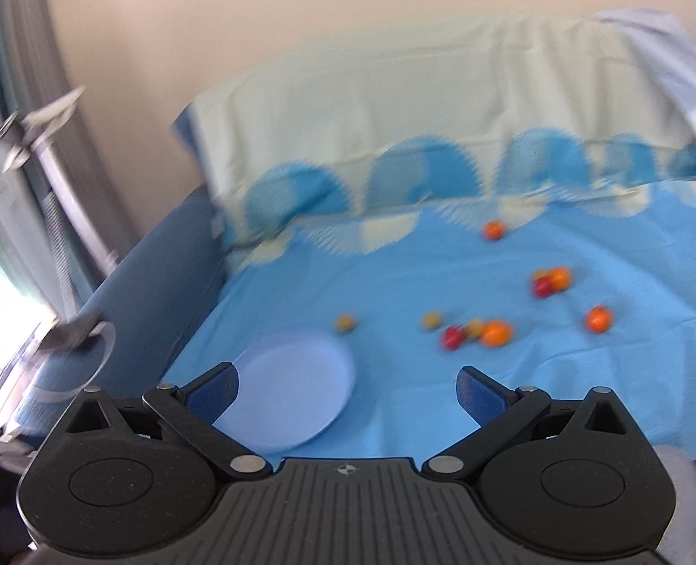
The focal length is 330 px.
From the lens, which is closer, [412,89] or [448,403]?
[448,403]

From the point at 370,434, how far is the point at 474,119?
639 mm

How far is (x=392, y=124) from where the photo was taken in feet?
2.136

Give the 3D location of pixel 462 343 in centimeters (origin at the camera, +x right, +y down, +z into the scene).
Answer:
(15.3, 8.1, 43.0)

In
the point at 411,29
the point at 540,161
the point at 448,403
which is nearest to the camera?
the point at 448,403

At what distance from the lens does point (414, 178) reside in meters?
0.697

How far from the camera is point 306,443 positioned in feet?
1.203

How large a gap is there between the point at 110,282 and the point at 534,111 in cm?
93.5

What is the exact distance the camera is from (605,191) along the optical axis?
0.576 meters

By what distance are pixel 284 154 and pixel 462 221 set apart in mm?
402

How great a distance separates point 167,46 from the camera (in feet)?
2.183

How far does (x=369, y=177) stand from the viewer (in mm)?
700

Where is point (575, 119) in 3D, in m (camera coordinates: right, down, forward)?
(0.507, -0.368, 0.561)

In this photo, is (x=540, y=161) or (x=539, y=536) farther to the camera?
(x=540, y=161)

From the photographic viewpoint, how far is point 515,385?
1.151ft

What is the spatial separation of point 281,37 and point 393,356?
2.510 ft

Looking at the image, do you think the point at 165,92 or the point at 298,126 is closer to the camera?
the point at 298,126

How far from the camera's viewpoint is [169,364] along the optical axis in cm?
50.1

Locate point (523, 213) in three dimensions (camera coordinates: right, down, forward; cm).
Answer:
(35.8, -14.3, 61.5)

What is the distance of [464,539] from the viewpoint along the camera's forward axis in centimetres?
3.7

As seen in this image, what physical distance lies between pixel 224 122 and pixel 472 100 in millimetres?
551

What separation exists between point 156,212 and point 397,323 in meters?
0.946

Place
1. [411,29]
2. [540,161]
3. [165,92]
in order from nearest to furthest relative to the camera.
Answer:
[411,29] < [540,161] < [165,92]
